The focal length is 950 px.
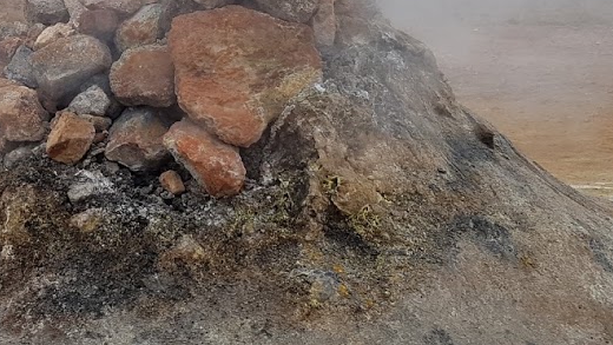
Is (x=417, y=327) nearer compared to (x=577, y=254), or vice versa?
(x=417, y=327)

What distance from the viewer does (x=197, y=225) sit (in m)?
3.96

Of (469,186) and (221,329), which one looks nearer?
(221,329)

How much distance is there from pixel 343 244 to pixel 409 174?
542 millimetres

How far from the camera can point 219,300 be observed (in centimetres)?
378

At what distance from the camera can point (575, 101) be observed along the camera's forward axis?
12.6 m

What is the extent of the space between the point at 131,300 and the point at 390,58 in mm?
1872

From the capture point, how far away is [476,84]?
44.9 feet

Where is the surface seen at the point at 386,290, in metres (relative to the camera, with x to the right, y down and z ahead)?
(0.31, 0.46, 3.92)

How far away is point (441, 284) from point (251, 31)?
1.35m

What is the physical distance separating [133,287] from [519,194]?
6.40 ft

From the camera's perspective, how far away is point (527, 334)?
4.03m

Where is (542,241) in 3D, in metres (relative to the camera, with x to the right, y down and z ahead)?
(1.05, 0.30, 4.48)

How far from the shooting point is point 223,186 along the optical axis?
3.99 meters

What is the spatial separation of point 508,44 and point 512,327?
1357 centimetres

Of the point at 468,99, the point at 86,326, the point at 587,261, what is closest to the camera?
the point at 86,326

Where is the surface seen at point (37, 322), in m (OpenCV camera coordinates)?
(-1.06, 0.59, 3.73)

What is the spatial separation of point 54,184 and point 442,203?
1.71 metres

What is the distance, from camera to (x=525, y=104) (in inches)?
491

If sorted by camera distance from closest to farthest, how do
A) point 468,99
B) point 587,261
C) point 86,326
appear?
point 86,326
point 587,261
point 468,99

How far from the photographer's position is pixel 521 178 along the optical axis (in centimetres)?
493

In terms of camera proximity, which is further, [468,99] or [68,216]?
[468,99]

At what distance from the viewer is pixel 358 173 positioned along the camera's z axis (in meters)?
4.16
